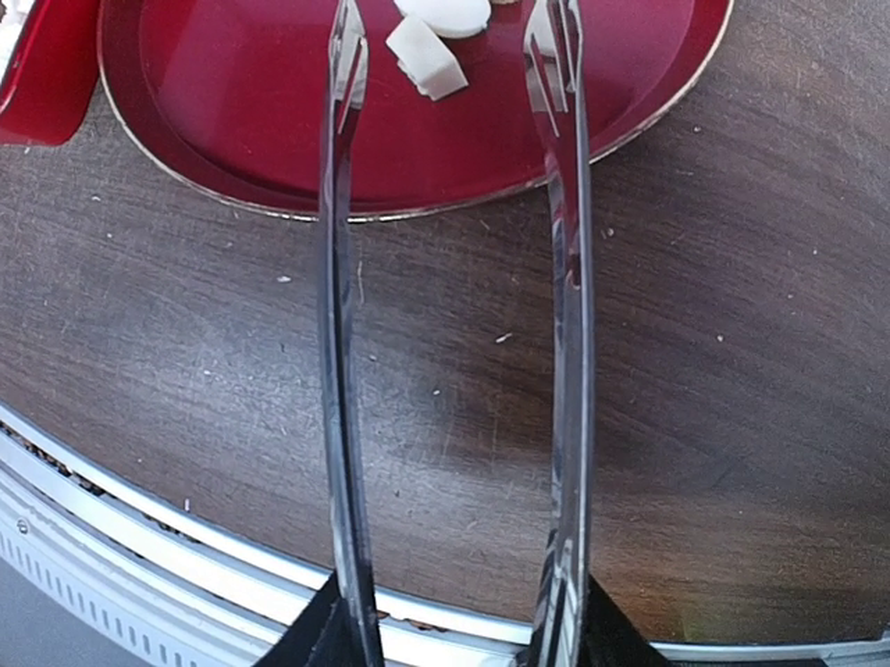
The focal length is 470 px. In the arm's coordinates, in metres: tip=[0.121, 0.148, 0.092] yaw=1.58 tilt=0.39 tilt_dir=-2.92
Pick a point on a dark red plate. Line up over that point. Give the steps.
Dark red plate: at (214, 82)
Spot straight below the gripper: (478, 461)
Offset right in the image: about -0.112 m
Offset up in the image: about 0.165 m
Image right, in the arm's axes = (cos(yaw), sin(yaw)) = (cos(1.58), sin(1.58)) = (-0.009, 1.000)
Image up, in the arm's axes = (-sin(yaw), cos(yaw)) = (-1.000, -0.009)
Move = offset right * image right + offset up * image up = -0.112 * (-0.009, 1.000) + 0.165 * (-1.000, -0.009) = (-0.164, -0.113) m
Goal = tip + move = (0.121, 0.148) + (-0.164, -0.113) = (-0.043, 0.035) m
Distance to move = sqrt((-0.164)^2 + (-0.113)^2) = 0.199 m
Lined up to begin with (within 0.02 m)? 0.199 >= 0.02, so no
